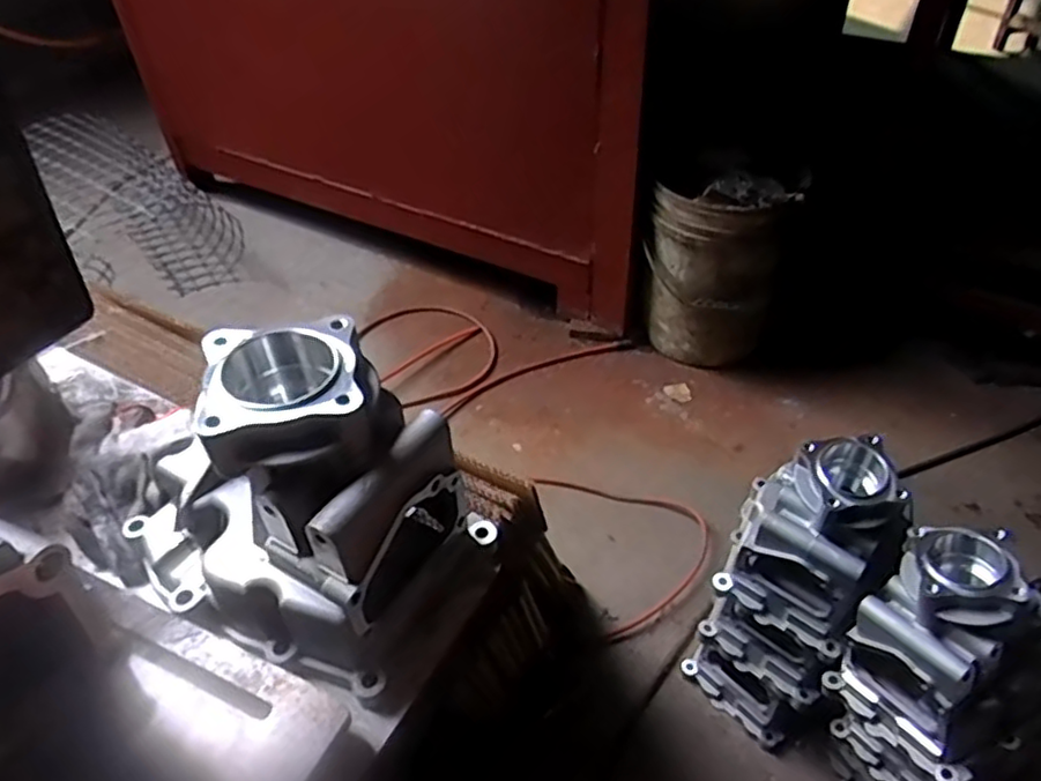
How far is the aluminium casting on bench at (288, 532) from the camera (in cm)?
48.2
